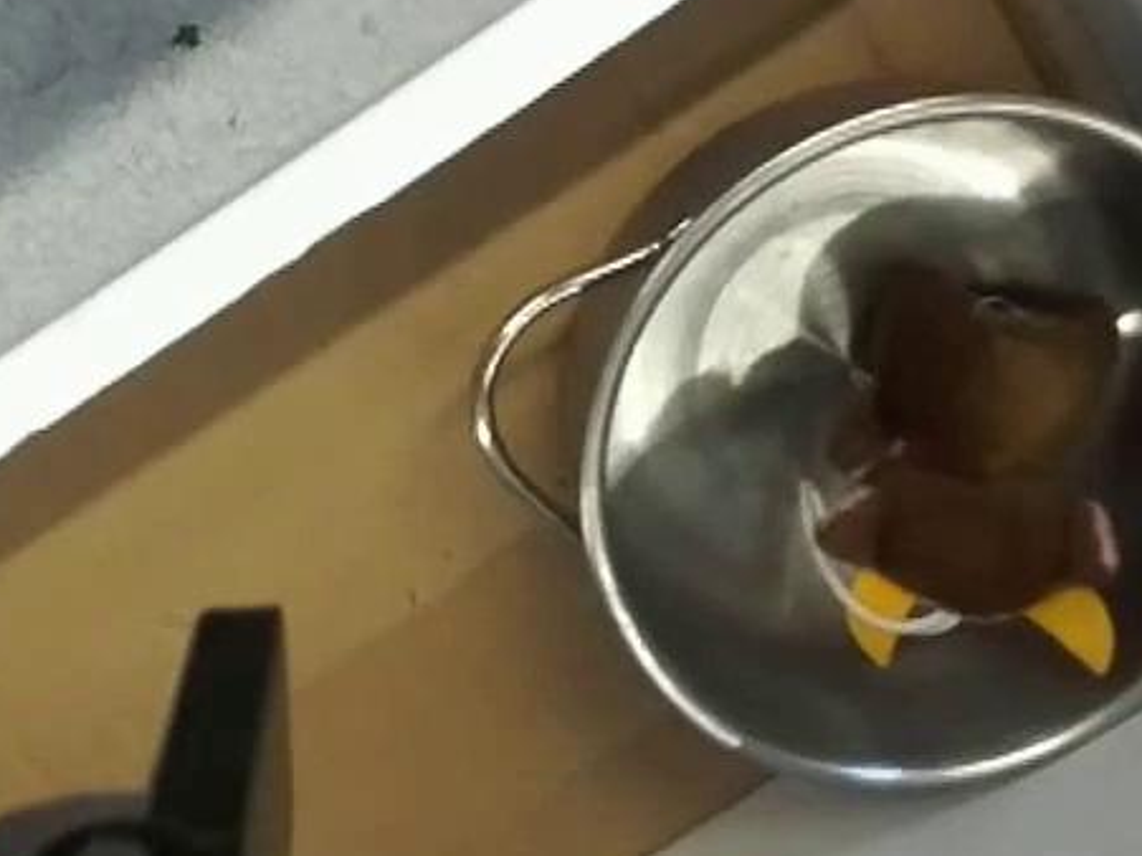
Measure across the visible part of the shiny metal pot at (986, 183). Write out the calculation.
True span ≈ 12.3 cm
Edges: (719, 140), (1136, 708)
Apparent span = sqrt((1136 - 719)^2 + (708 - 140)^2) = 705 px
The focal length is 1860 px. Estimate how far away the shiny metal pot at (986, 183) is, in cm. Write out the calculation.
Distance from the camera = focal length * true span / apparent span = 1860 * 12.3 / 705 = 32.5 cm
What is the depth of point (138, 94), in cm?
84.8
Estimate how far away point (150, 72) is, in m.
0.846
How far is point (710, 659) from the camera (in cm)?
31.8
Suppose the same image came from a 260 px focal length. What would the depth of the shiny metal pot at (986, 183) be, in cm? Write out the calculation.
Distance from the camera = focal length * true span / apparent span = 260 * 12.3 / 705 = 4.5 cm
